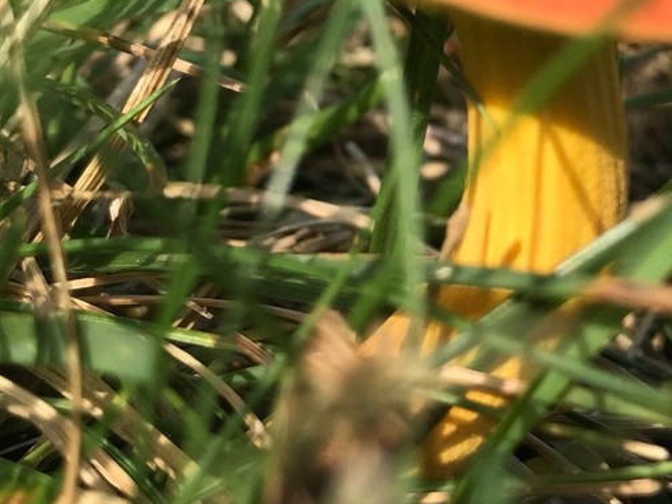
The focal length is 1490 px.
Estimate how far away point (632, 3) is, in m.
0.085
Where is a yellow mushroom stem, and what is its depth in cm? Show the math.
Position in the image: (521, 194)
Opposite edges: (442, 475), (563, 40)
Size in pixels = sqrt((563 - 442)^2 + (475 - 40)^2) = 452 px
Physical size ≈ 3.6 cm
Distance from the camera = focal length * physical size / size in pixels = 1490 * 3.6 / 452 = 11.9 cm
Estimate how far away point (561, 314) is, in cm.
10.3
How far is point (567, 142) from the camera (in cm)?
11.7
